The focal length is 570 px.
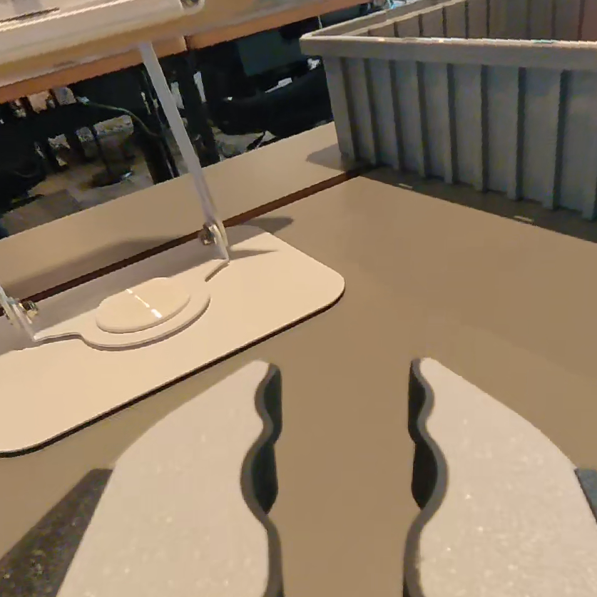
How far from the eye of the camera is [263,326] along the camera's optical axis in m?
0.346

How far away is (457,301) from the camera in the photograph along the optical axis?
33.2cm

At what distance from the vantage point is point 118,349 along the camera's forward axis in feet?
1.163

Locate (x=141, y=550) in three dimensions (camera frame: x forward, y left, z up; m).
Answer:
(0.074, 0.021, -0.034)

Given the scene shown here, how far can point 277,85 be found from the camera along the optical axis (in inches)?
94.21

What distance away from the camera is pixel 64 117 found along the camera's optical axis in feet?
5.418

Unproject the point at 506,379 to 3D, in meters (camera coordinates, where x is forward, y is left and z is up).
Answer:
(0.265, -0.099, -0.039)

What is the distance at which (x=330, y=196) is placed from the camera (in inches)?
20.28

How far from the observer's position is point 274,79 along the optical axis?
2.370 m

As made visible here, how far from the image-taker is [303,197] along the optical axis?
1.784 feet

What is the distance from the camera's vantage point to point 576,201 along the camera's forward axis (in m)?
0.395

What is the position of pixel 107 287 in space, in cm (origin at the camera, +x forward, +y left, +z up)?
(43.3, 13.4, 0.3)
